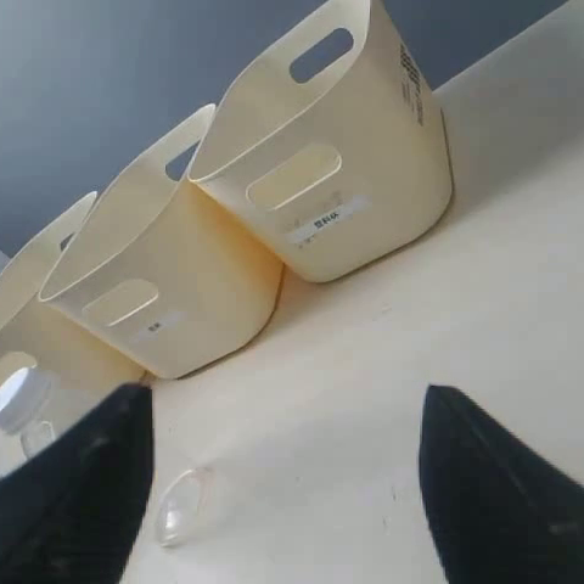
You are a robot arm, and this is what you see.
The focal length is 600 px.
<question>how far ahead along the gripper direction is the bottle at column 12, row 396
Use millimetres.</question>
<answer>about 206 millimetres</answer>
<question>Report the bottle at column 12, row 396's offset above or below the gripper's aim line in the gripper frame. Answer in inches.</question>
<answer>4.8 inches down</answer>
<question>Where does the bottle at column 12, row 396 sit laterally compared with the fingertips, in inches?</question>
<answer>6.3 inches to the left</answer>
